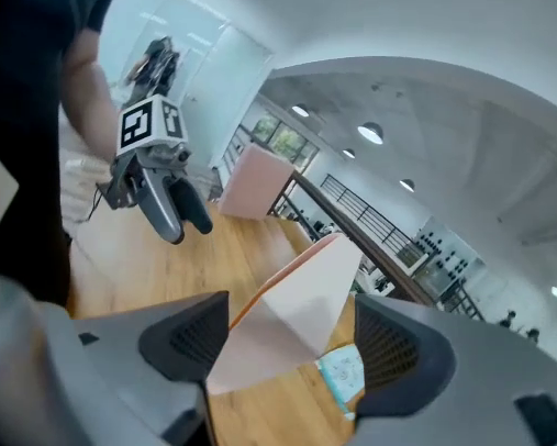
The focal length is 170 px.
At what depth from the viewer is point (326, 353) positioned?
41.8 cm

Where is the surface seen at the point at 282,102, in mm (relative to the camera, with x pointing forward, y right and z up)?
(5050, 90, 4241)

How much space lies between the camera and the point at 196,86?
2.07 metres

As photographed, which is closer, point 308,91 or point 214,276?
point 214,276

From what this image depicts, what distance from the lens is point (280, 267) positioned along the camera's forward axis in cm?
64.9

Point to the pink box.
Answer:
(299, 310)

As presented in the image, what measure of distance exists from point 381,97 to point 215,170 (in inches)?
164.39

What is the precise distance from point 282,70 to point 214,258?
3.05 metres

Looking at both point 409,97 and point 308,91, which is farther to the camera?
point 308,91

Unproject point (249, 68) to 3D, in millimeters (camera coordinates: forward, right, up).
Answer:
(2134, -531, 2554)

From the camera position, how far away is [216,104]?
7.842ft

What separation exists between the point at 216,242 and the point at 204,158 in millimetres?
2938

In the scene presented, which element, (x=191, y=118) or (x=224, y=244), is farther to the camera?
(x=191, y=118)

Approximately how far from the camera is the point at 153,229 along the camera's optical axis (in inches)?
18.06

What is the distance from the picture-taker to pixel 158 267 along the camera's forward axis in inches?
15.07

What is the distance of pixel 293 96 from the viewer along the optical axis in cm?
493.9

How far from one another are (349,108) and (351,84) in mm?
1436

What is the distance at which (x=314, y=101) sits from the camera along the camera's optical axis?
5.17 m
